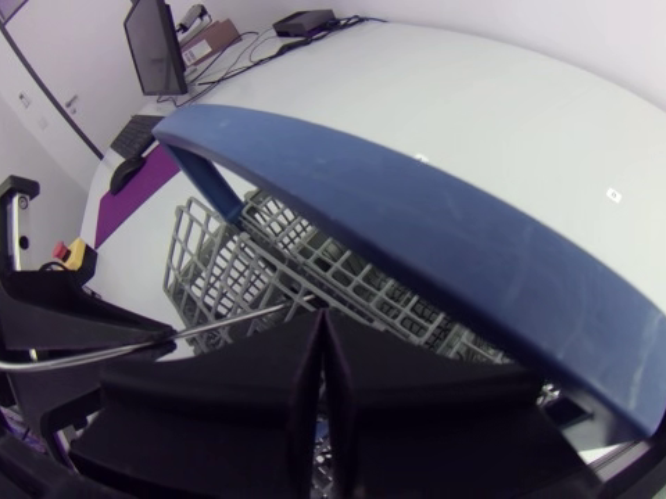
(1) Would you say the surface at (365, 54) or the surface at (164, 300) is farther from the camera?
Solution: The surface at (365, 54).
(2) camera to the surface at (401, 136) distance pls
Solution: 38.5 cm.
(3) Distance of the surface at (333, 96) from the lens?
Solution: 50.9 cm.
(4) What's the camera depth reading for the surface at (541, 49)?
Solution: 40.2 cm.
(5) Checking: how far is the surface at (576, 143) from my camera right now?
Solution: 27.9 cm.
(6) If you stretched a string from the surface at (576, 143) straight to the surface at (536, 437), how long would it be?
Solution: 38.8 cm.
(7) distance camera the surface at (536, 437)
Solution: 3.6 cm.
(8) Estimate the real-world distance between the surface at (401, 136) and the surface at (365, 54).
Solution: 33.4 cm.
